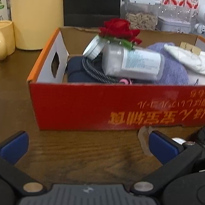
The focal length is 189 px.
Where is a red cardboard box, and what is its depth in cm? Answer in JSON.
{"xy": [141, 104], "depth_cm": 20.1}
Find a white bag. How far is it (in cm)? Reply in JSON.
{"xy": [194, 61], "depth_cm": 24.4}
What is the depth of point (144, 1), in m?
0.497
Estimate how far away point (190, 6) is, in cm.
57.8
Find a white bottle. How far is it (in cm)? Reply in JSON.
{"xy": [130, 63], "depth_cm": 24.7}
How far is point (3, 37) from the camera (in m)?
0.371
